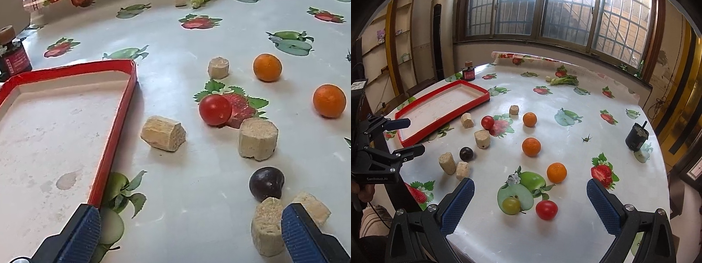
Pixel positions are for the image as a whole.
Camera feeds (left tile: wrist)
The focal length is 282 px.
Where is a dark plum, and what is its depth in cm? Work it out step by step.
Pixel: (266, 183)
Opposite edges: (248, 187), (284, 180)
Apparent size = √((284 − 248)² + (187 − 180)²) = 37 px
Real size ≈ 2.8 cm
Depth = focal length × real size ÷ apparent size = 282 × 2.8 ÷ 37 = 21.3 cm
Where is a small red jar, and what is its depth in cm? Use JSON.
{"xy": [11, 55], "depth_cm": 38.8}
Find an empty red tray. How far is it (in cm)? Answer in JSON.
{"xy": [108, 143], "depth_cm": 23.2}
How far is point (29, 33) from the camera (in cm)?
57.2
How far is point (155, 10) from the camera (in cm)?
57.8
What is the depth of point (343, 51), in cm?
37.9
